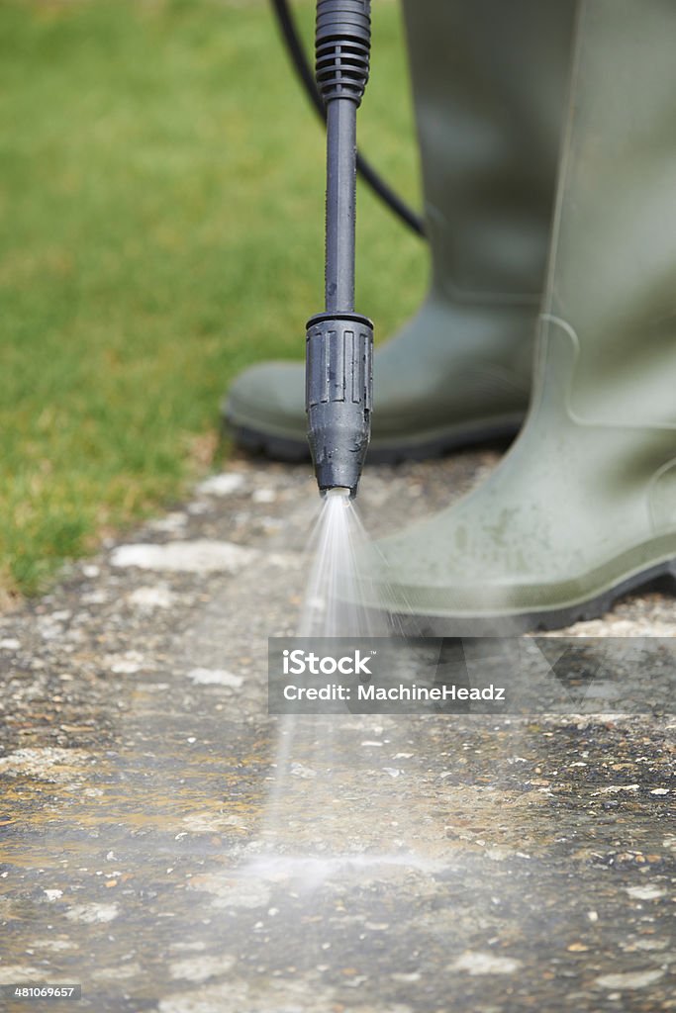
In this image, the depth of the spray nozzle near (339, 398) is roughly eight hundred eighty-six millimetres.
Going straight from the spray nozzle near (339, 398) to the boot sole near (379, 450) covers four hundred eighty-three millimetres.
The range from the camera to the boot sole near (379, 450) is one thousand three hundred sixty-eight millimetres.
The estimated distance from pixel (205, 330) to pixel (75, 704) is seven hundred sixty-five millimetres.
Comparing how far pixel (205, 330) and pixel (75, 704) are from the camera, the nearer is pixel (75, 704).
Seen from the camera, pixel (534, 162) lies further off than pixel (516, 567) by about two hundred forty-six millimetres.
